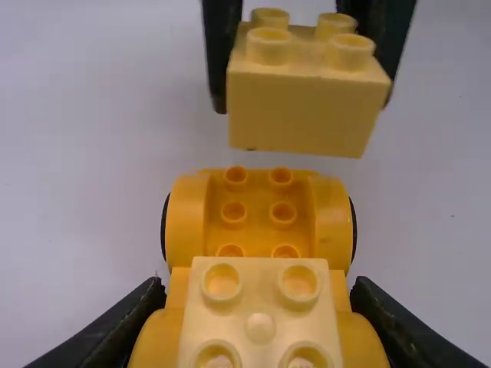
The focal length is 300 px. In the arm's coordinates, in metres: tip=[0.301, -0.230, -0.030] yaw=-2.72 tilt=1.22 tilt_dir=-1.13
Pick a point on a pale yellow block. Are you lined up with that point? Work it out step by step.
Pale yellow block: at (260, 321)
Where the gripper would land if lowered straight down: (253, 295)
Gap right in the image: about 0.003 m
Gap up in the image: about -0.019 m
Image right, in the arm's axes = (cos(yaw), sin(yaw)) = (cos(-2.72), sin(-2.72)) = (-0.912, -0.409)
Image up, in the arm's axes = (-sin(yaw), cos(yaw)) = (0.409, -0.912)
Move = gap right * image right + gap up * image up = 0.003 * (-0.912, -0.409) + (-0.019) * (0.409, -0.912) = (-0.011, 0.016) m
New position = tip + move = (0.301, -0.230) + (-0.011, 0.016) = (0.290, -0.214) m
Distance to move = sqrt((-0.011)^2 + 0.016^2) = 0.019 m
Lined up (within 0.02 m)? 0.019 < 0.02, so yes
